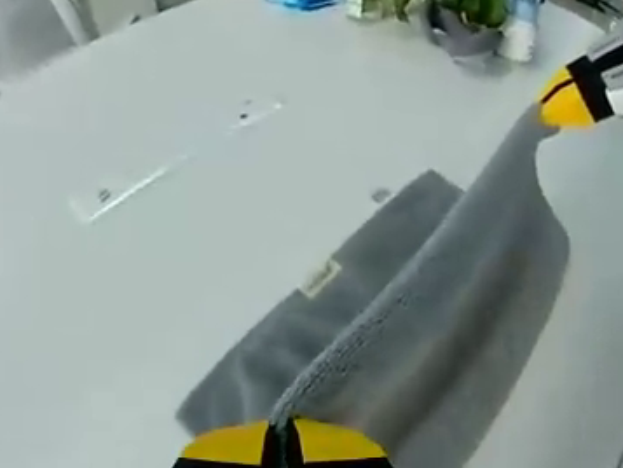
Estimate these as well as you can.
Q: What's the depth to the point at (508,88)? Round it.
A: 54 centimeters
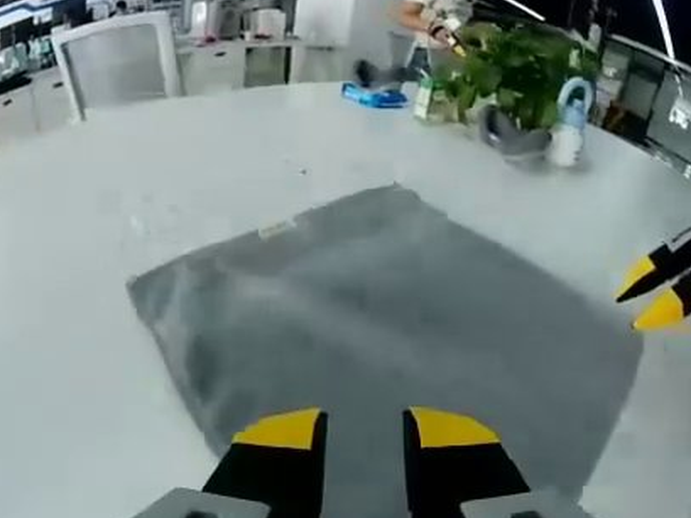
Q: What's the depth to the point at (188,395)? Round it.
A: 21 centimeters
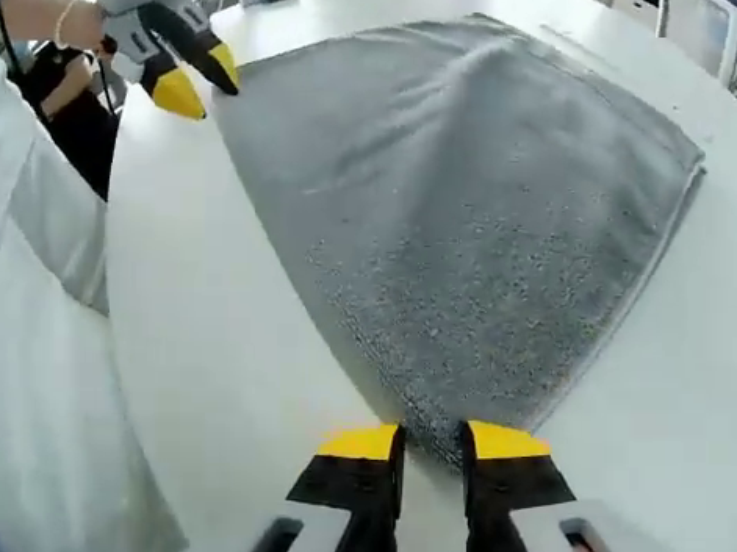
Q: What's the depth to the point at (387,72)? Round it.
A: 24 centimeters
